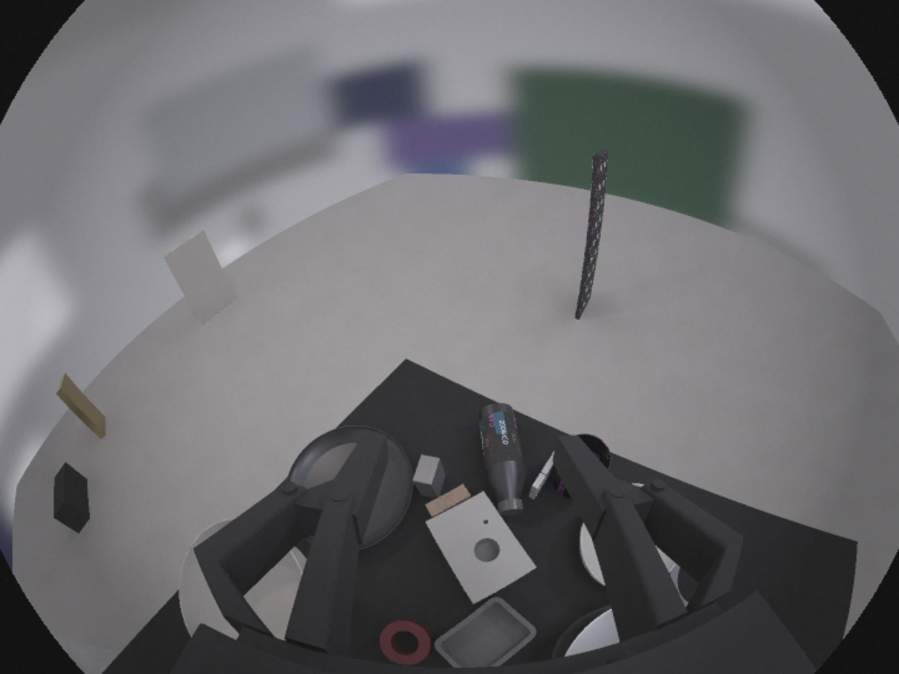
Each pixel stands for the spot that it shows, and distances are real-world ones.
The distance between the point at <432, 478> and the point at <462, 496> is 44 millimetres.
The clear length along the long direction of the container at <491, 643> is 82 millimetres.
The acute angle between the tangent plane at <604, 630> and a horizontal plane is 0°.
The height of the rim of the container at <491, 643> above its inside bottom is 21 millimetres.
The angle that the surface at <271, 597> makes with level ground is 0°.
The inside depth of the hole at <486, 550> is 36 millimetres.
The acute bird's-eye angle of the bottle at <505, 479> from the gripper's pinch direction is 87°.
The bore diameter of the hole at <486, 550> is 27 millimetres.
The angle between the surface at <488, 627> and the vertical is 90°.
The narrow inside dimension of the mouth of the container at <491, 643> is 57 millimetres.
